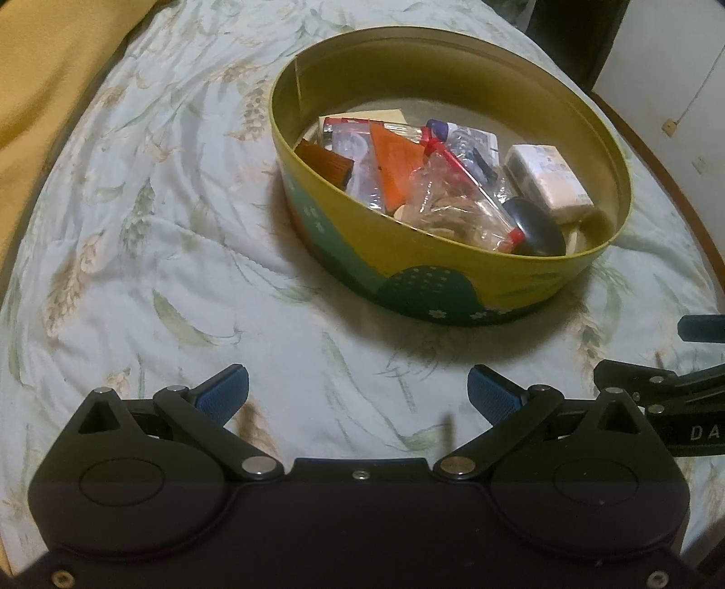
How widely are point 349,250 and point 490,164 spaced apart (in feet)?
0.532

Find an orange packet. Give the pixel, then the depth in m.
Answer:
[394,167], 0.180 m

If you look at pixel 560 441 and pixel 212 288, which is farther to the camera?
pixel 212 288

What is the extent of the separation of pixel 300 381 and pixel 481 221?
0.432 feet

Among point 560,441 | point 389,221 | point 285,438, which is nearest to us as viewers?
point 560,441

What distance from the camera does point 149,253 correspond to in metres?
0.203

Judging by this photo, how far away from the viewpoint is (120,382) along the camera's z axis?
0.160 metres

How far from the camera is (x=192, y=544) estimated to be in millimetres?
36

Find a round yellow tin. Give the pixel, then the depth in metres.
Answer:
(453,289), 0.172 metres

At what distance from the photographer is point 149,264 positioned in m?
0.200

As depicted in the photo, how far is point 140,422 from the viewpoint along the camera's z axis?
7.7 cm

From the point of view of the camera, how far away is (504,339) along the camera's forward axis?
20.5 centimetres

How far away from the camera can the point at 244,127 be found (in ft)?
0.889

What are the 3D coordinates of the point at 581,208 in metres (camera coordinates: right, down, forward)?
(0.180, -0.063, 0.229)

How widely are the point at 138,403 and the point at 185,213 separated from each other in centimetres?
17.1

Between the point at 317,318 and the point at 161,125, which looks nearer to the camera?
the point at 317,318

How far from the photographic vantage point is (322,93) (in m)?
0.272

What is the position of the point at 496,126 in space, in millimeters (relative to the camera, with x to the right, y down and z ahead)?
(140, -165, 303)

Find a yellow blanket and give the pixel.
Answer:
[45, 91]

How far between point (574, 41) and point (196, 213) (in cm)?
269.8
